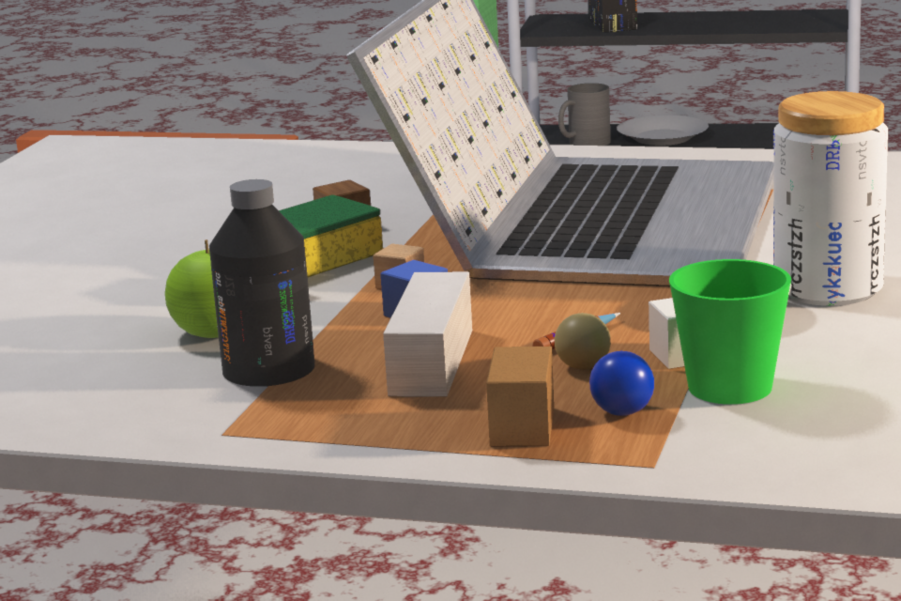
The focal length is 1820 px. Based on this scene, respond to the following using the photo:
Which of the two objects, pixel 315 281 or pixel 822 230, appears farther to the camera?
pixel 315 281

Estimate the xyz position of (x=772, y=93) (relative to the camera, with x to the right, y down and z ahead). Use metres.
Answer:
(0.813, -0.522, 4.604)

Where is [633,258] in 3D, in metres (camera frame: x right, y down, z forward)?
(0.148, -0.034, 1.470)

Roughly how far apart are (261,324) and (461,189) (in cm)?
30.1

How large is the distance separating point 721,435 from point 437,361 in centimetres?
20.2

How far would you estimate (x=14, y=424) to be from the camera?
4.118 feet

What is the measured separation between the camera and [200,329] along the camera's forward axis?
1.37m

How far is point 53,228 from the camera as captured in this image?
1677 millimetres

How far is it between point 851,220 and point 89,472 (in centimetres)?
58.2

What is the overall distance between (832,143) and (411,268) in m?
0.33

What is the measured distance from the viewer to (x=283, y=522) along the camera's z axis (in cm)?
252.2

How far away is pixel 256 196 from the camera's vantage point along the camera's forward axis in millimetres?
1265

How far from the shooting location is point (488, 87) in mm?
1673

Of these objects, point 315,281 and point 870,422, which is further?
point 315,281

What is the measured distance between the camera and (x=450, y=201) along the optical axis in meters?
1.49

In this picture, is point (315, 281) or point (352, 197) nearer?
point (315, 281)

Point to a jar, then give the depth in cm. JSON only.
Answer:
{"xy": [831, 196], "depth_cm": 134.6}

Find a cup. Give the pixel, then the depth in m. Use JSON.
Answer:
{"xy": [730, 329], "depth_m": 1.191}

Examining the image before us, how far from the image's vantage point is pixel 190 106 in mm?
4815
